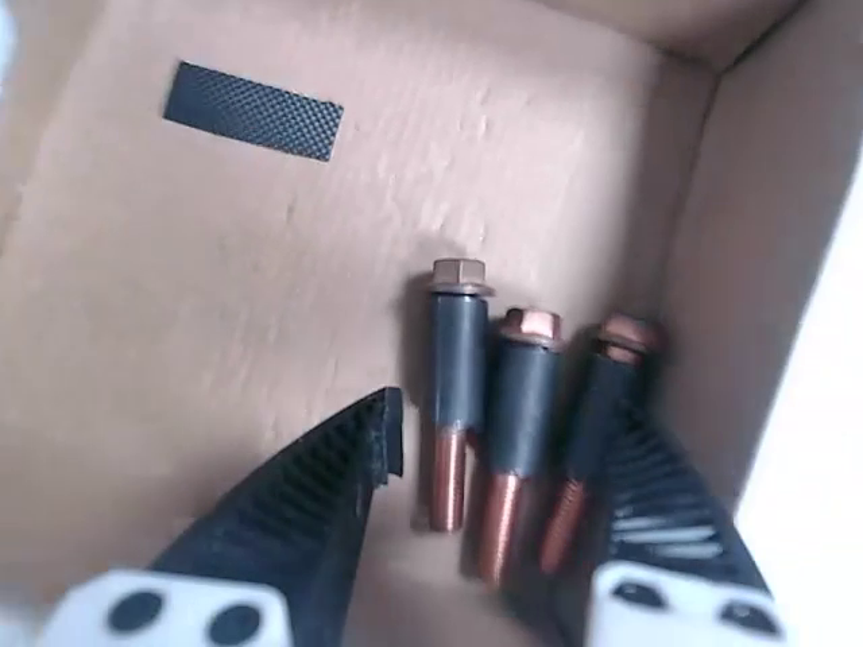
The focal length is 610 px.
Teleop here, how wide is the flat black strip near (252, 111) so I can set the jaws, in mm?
17
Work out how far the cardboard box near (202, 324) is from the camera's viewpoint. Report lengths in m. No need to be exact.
0.17
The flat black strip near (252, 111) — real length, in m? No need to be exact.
0.05
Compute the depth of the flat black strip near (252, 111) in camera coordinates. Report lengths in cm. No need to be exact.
17
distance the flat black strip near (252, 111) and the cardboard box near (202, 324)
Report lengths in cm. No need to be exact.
6
